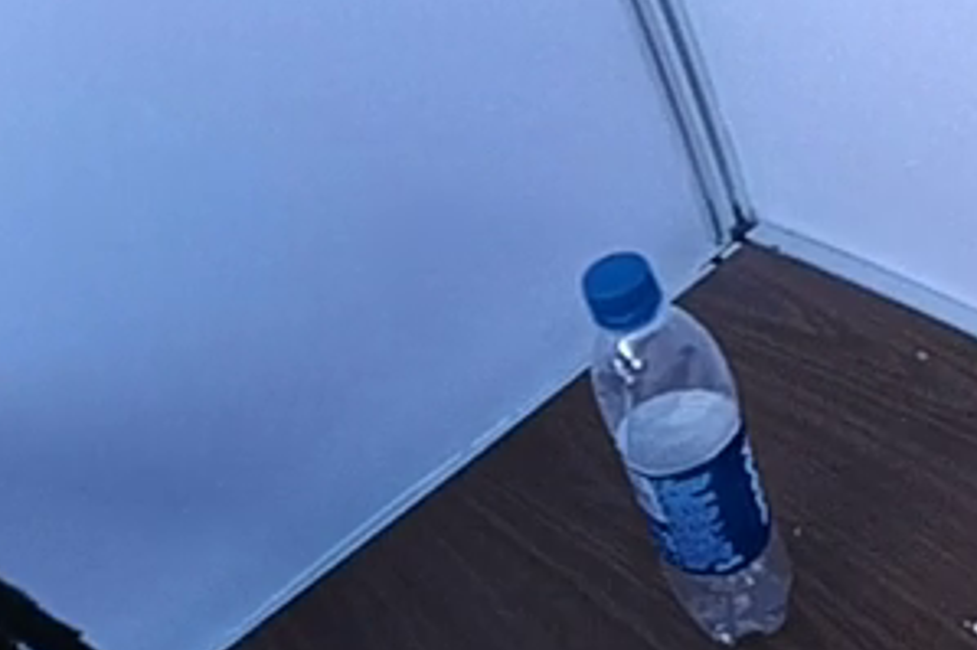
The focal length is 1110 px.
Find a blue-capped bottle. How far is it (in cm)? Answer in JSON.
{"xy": [661, 370], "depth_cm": 45.6}
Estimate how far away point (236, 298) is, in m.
0.711
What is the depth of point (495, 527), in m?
0.718
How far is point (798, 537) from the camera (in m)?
0.599
